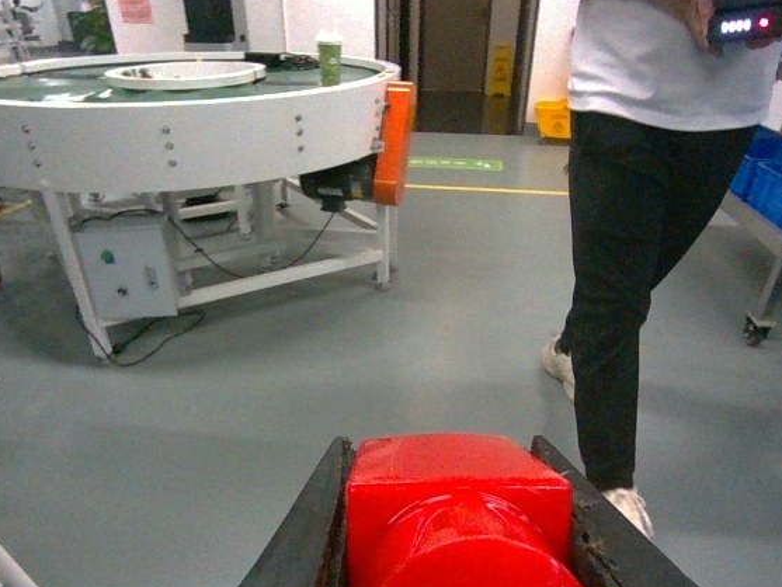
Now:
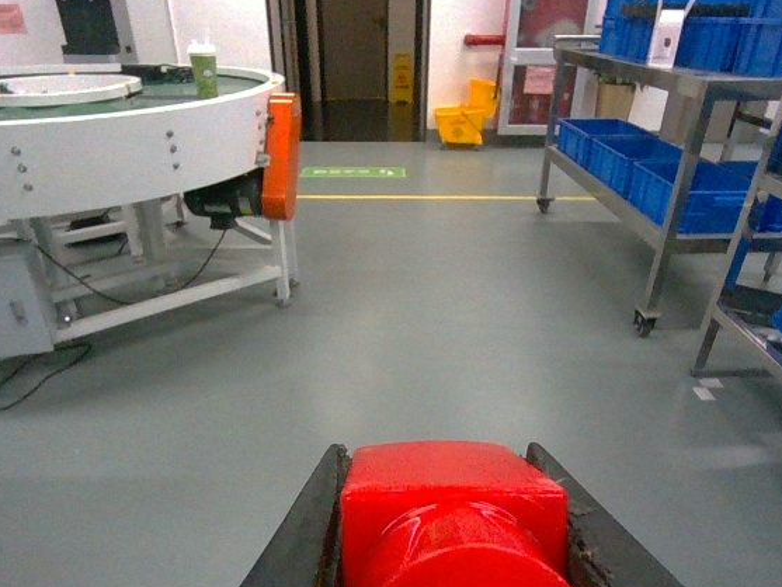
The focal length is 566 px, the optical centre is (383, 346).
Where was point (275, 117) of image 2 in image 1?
[392, 105]
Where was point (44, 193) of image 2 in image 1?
[185, 169]
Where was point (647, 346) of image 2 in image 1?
[757, 355]
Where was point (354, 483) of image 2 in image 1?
on the gripper
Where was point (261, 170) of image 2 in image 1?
[375, 156]
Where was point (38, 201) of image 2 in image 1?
[180, 176]
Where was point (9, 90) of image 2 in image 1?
[149, 75]
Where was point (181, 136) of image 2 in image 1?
[307, 121]
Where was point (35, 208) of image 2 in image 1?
[177, 182]
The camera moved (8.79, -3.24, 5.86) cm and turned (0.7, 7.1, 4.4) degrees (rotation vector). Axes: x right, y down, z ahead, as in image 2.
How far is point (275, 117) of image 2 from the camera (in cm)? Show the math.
Same point in image 1: (392, 105)
Lens distortion: small
With the camera's turn undone = (392, 105) rotated by (-0.7, -7.1, -4.4) degrees = (303, 114)
Disparity in x = 303 - 275 = 28 px
Pixels from centre = 303 - 383 = -80 px
Depth = (focal length * move right - pixels from centre * move ahead) / disparity = (566 * 8.79 - (-80) * 5.86) / 28 = (4975.14 - (-468.8)) / 28 = 5443.94 / 28 = 194.4 cm
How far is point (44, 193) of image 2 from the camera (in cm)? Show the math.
Same point in image 1: (185, 169)
Lens distortion: small
With the camera's turn undone = (185, 169) rotated by (-0.7, -7.1, -4.4) degrees = (89, 186)
Disparity in x = 89 - 44 = 45 px
Pixels from centre = 89 - 383 = -294 px
Depth = (focal length * move right - pixels from centre * move ahead) / disparity = (566 * 8.79 - (-294) * 5.86) / 45 = (4975.14 - (-1722.84)) / 45 = 6697.98 / 45 = 148.8 cm
